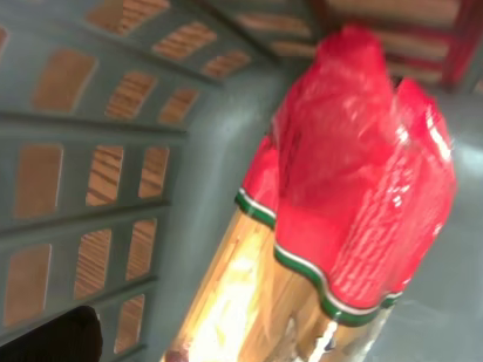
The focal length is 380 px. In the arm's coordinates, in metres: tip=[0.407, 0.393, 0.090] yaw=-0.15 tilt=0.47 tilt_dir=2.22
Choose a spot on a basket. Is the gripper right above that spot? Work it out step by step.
Basket: at (46, 134)
Where the gripper would land: (346, 256)
Error right in the image ≈ -0.072 m
Error up in the image ≈ 0.048 m
Image right, in the arm's axes = (cos(yaw), sin(yaw)) = (cos(-0.15), sin(-0.15)) = (0.989, -0.149)
Image up, in the arm's axes = (-sin(yaw), cos(yaw)) = (0.149, 0.989)
Move = error right × image right + error up × image up = -0.072 × (0.989, -0.149) + 0.048 × (0.149, 0.989) = (-0.064, 0.058) m
Target = tip + move = (0.407, 0.393) + (-0.064, 0.058) = (0.343, 0.451) m
Length of the move = √((-0.064)² + 0.058²) = 0.086 m
Lined up (within 0.02 m)? 0.086 ≥ 0.02, so no
